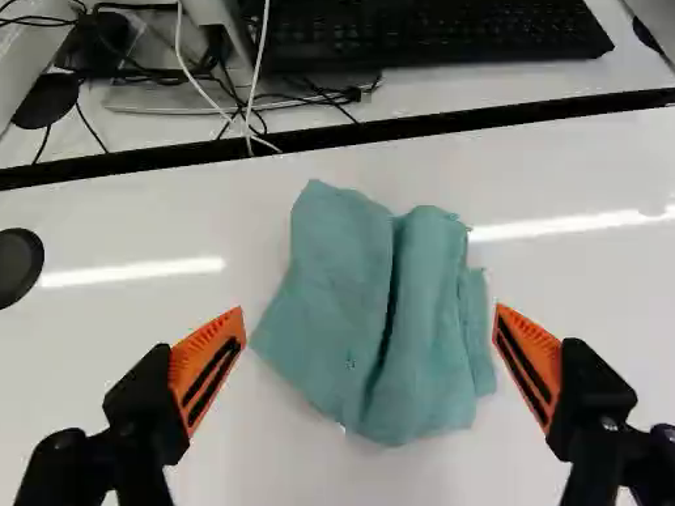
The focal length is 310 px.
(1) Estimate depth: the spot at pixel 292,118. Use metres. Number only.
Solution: 0.376
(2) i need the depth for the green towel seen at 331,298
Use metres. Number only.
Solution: 0.277
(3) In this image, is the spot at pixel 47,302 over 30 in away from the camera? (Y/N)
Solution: N.
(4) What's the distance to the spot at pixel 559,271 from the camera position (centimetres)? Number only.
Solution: 29.7
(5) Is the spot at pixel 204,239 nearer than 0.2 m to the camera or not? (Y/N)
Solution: N.
